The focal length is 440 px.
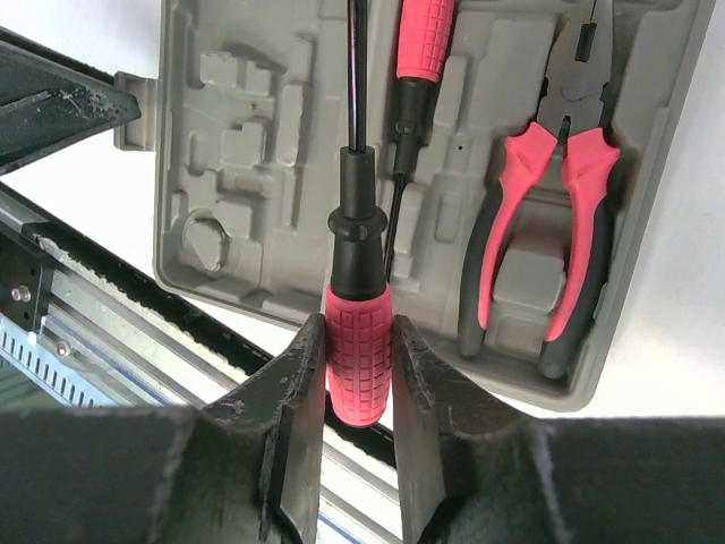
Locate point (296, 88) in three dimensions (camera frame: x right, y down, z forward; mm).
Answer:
(-35, -92, 222)

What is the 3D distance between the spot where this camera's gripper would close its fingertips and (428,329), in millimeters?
87

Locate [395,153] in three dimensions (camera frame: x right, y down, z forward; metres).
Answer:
(0.014, -0.055, 0.207)

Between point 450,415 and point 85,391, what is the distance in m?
0.37

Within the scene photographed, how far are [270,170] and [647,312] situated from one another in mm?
199

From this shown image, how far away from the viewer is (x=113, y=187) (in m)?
0.30

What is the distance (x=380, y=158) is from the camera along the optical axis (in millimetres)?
206

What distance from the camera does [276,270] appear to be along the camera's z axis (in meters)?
0.26

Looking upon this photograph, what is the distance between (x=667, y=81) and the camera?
160mm

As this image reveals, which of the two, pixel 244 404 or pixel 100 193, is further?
pixel 100 193

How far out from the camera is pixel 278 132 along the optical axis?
0.756 feet

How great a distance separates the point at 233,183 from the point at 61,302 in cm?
20.5

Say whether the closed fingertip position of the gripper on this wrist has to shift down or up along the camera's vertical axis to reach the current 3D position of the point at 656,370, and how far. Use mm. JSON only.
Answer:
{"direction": "down", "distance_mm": 28}

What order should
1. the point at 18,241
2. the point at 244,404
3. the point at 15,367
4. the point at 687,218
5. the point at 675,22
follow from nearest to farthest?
the point at 244,404
the point at 675,22
the point at 687,218
the point at 18,241
the point at 15,367

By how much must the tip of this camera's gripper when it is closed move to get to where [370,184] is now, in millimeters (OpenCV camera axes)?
(3, -39, -35)

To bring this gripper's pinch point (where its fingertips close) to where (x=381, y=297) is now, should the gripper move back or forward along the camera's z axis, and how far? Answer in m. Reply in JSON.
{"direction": "back", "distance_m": 0.019}

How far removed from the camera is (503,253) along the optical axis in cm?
20.0

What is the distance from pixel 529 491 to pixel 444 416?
3.2 centimetres

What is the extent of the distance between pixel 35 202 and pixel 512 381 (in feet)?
1.20

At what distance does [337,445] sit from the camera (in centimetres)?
27.1

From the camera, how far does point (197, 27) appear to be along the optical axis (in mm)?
249

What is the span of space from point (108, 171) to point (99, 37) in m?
0.09

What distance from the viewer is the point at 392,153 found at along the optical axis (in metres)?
0.21

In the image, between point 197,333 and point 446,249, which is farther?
point 197,333

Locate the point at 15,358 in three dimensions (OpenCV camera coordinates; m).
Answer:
(-0.303, 0.075, 0.378)

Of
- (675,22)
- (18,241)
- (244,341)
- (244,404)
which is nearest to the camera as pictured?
(244,404)

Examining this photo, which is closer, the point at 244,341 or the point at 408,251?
the point at 408,251
